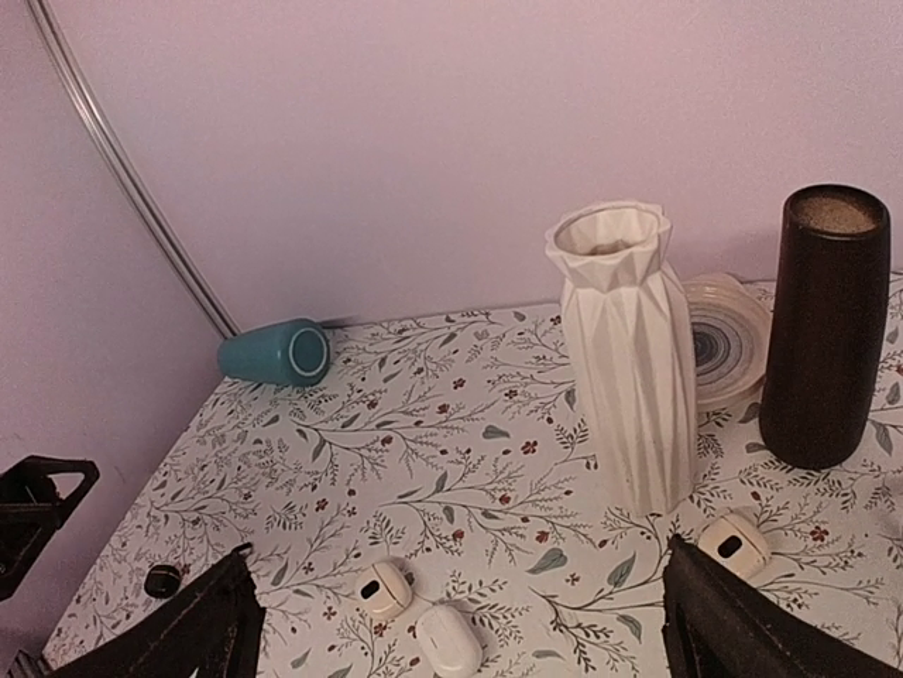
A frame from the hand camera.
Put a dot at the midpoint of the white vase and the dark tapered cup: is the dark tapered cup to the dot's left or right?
Right.
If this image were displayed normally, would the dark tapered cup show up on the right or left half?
Right.
